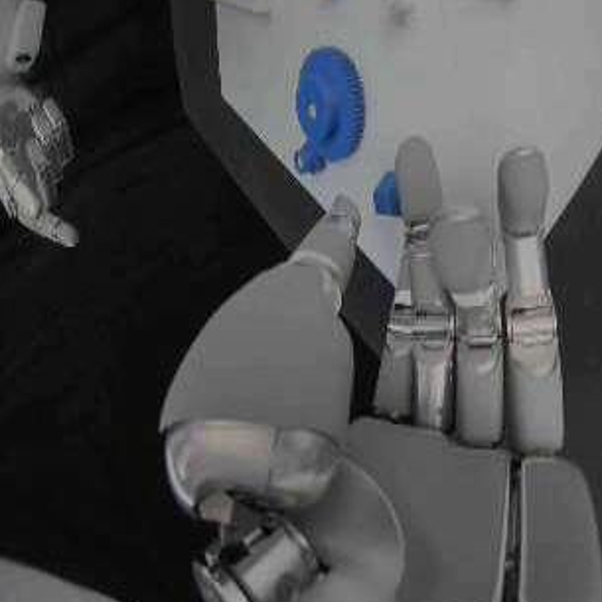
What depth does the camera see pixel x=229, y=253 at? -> 63.2 cm
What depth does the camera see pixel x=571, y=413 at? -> 10.8 cm
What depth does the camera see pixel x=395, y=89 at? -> 11.9 cm
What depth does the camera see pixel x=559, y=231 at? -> 8.2 cm
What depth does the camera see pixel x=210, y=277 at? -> 60.1 cm
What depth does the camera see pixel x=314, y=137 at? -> 16.6 cm
